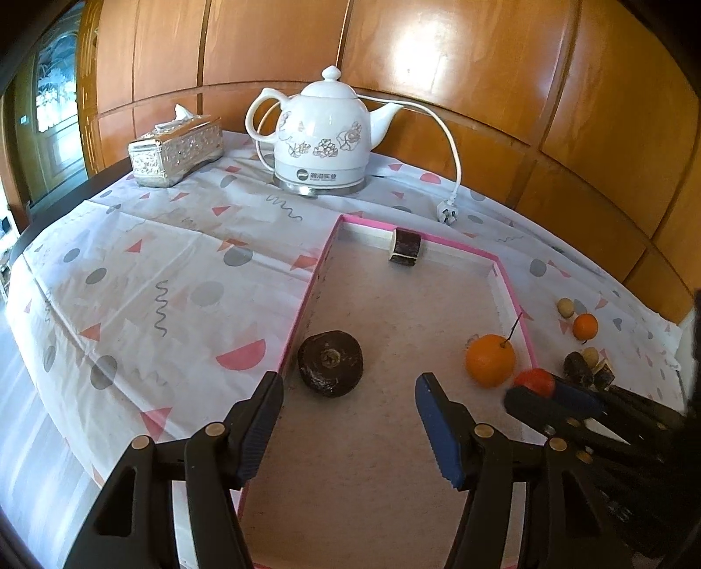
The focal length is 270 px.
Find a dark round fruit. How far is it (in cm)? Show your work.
Pixel: (331, 363)
Edge pixels: (323, 332), (338, 397)
Size in the image = sqrt((338 - 323)^2 + (397 - 332)^2) = 67 px
Physical size ≈ 4.3 cm
Distance = focal length * physical size / size in the image = 270 * 4.3 / 67 = 17.3 cm
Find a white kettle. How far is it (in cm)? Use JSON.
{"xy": [324, 136], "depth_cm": 30.5}
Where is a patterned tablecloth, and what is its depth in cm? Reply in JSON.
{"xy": [154, 263], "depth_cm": 23.1}
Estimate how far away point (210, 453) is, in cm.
6.0
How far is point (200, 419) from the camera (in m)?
0.141
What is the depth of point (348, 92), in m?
0.294
